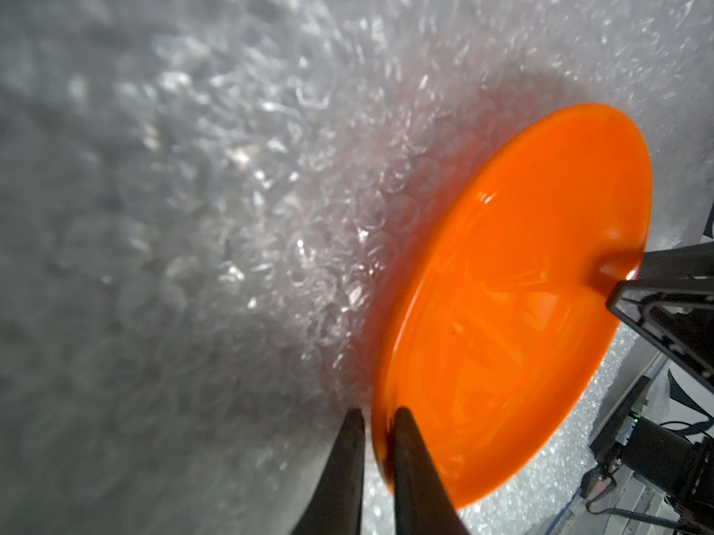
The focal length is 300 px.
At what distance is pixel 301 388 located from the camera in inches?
3.46

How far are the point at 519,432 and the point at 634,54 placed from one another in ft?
0.587

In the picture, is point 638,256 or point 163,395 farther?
point 638,256

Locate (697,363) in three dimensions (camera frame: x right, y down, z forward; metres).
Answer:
(0.145, 0.038, 0.122)

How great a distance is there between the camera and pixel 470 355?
11.4cm

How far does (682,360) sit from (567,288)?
5.2 centimetres

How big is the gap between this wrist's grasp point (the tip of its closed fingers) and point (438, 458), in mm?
43

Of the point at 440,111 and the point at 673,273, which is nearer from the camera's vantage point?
the point at 440,111

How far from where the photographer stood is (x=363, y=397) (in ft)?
0.324

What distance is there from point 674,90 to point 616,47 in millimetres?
100

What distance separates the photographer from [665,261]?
0.132 m

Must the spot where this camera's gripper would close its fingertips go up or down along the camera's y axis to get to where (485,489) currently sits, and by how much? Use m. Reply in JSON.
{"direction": "down", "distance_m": 0.041}

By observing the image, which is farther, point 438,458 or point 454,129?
point 438,458

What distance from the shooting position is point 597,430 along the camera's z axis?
0.349 metres

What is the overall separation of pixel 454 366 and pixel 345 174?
0.258 feet

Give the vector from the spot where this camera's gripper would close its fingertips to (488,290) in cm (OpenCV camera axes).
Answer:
(4.4, -4.1, 1.1)

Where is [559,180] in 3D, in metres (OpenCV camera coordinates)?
(0.070, -0.028, 0.101)

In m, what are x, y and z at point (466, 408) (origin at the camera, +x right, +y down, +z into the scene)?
(0.046, 0.055, 0.124)

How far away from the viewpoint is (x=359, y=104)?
6.8cm

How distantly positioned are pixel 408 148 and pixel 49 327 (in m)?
0.082

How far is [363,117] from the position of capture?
0.070 metres

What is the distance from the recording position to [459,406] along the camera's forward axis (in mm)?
122

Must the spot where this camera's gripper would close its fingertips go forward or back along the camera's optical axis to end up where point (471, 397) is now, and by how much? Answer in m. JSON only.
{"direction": "forward", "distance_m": 0.028}

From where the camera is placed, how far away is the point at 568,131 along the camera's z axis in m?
0.087

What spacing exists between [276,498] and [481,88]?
131 millimetres

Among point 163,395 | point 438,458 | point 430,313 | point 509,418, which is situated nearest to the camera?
point 163,395

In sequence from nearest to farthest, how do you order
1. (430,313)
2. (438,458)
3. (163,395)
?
(163,395)
(430,313)
(438,458)
